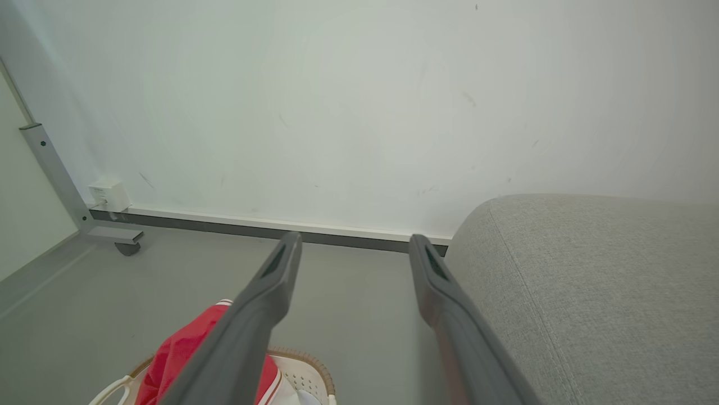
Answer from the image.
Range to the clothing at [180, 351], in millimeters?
378

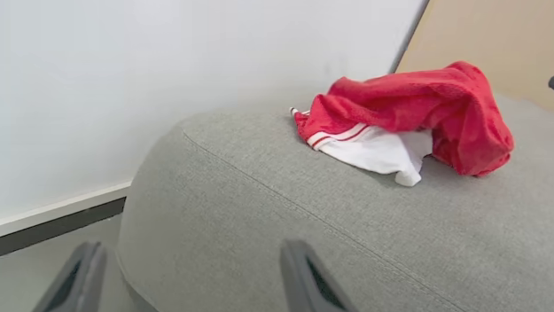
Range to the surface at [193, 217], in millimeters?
464

